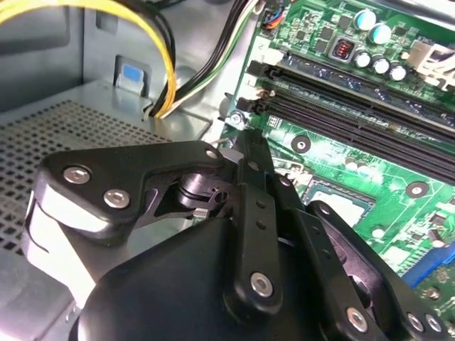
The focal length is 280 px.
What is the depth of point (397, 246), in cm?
19.3
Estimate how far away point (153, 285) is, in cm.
5.9
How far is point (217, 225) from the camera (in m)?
0.085
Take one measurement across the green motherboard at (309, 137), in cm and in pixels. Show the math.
True size: about 12.6 cm
Opposite edges: (224, 137), (450, 137)
Size in pixels = 450 - 224 = 226 px
